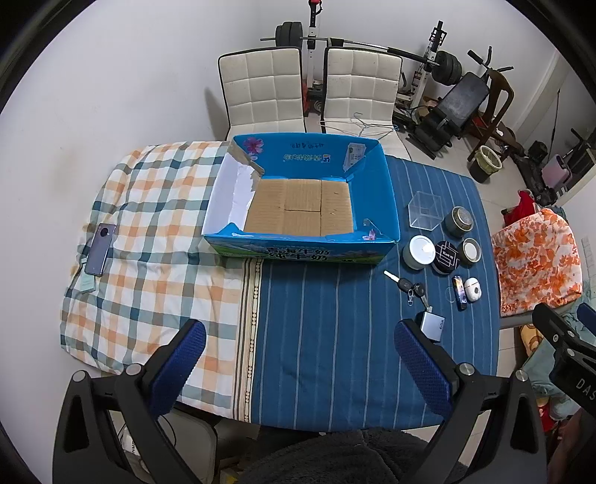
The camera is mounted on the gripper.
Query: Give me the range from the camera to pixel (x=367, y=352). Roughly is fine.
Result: Pixel (x=367, y=352) is at a depth of 394 millimeters.
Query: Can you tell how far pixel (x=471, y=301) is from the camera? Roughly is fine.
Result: Seen from the camera, pixel (x=471, y=301) lies at a depth of 418 millimeters.
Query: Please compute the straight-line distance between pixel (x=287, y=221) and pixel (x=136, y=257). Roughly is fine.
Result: The real-world distance between pixel (x=287, y=221) and pixel (x=136, y=257) is approximately 389 millimeters.
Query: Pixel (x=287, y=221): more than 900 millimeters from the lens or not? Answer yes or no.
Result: No
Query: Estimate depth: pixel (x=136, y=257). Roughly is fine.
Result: In this image, the depth of pixel (x=136, y=257) is roughly 467 millimeters.
